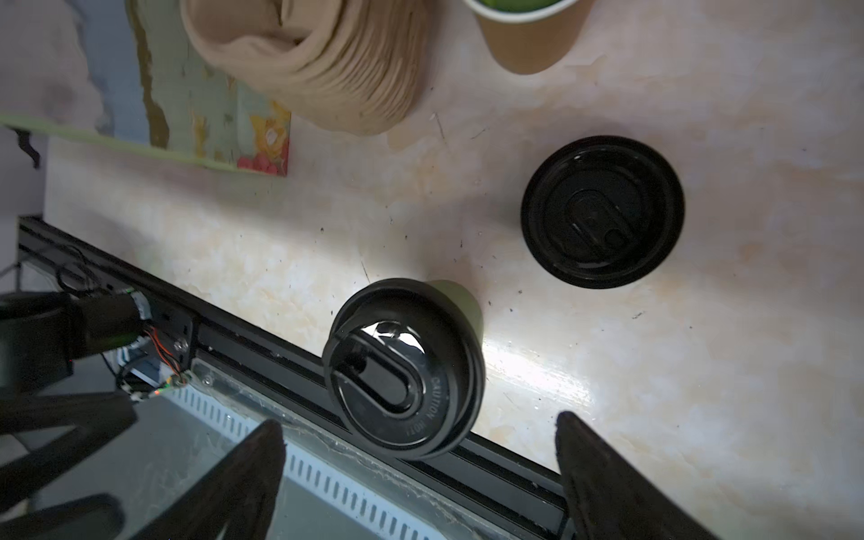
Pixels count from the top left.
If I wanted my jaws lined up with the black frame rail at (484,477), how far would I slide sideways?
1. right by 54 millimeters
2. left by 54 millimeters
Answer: 1. right by 54 millimeters
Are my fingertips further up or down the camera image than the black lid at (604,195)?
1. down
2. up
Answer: 1. down
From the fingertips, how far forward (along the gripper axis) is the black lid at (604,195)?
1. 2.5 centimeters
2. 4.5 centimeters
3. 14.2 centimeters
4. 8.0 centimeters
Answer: 3. 14.2 centimeters
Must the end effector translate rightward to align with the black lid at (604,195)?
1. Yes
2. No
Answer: 1. Yes
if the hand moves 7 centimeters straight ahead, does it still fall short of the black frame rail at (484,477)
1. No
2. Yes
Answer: 2. Yes
